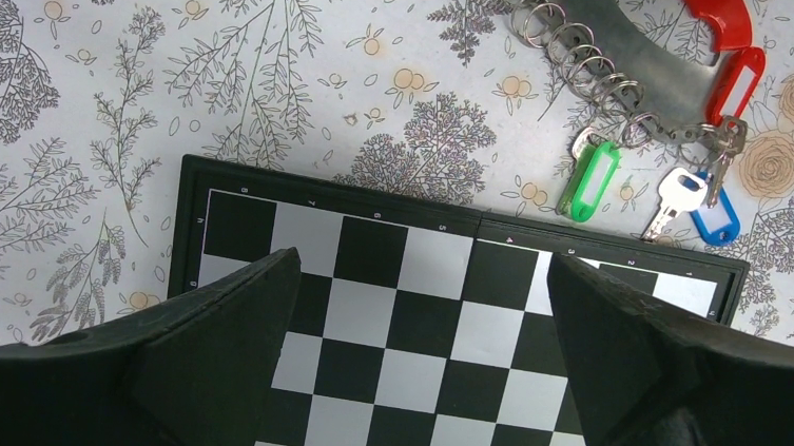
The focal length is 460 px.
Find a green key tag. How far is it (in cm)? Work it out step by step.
Pixel: (594, 172)
Edges: (571, 217), (608, 142)
Size in pixels = sqrt((608 - 571)^2 + (217 - 142)^2) = 84 px
Actual size: about 4.7 cm
Distance from the camera = focal length * actual size / size in pixels = 460 * 4.7 / 84 = 25.7 cm
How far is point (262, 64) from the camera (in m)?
0.25
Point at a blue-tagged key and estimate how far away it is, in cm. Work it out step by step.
Pixel: (718, 225)
Edges: (698, 228), (733, 211)
Size in pixels = sqrt((733 - 698)^2 + (228 - 211)^2) = 39 px
Actual size: about 2.3 cm
Distance from the camera = focal length * actual size / size in pixels = 460 * 2.3 / 39 = 27.1 cm
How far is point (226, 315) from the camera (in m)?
0.10
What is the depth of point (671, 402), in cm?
7.5
